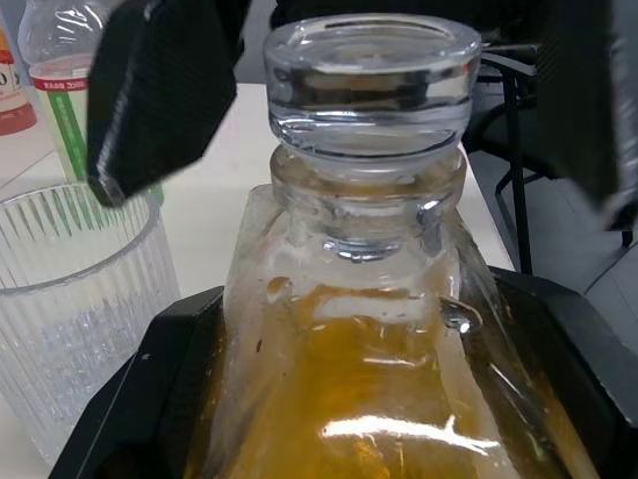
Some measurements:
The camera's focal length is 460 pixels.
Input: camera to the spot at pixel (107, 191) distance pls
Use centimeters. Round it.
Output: Around 6 cm
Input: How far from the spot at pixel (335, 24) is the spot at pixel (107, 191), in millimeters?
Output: Around 43 mm
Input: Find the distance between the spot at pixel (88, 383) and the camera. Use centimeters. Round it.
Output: Around 14 cm
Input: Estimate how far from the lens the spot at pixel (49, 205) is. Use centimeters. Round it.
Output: Around 17 cm
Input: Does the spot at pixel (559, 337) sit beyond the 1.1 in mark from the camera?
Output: Yes
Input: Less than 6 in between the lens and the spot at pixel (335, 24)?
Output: Yes
